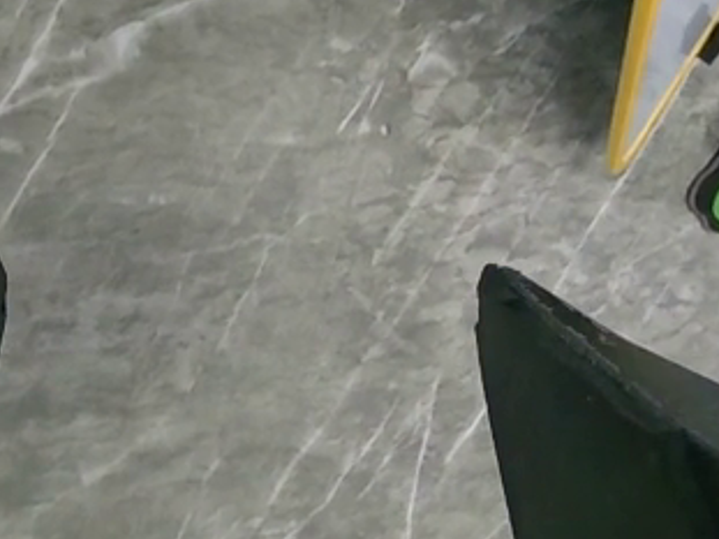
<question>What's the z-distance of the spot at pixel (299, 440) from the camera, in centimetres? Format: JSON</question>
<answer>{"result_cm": 41.2}</answer>
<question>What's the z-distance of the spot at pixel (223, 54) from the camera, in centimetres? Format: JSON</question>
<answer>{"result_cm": 34.0}</answer>
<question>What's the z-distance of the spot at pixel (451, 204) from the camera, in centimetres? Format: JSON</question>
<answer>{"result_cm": 42.2}</answer>
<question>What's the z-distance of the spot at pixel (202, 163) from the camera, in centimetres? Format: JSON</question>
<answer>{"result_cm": 34.8}</answer>
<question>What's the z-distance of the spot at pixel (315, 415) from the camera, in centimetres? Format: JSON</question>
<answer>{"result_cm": 41.3}</answer>
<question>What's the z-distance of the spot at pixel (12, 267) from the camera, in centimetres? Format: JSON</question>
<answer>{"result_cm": 31.9}</answer>
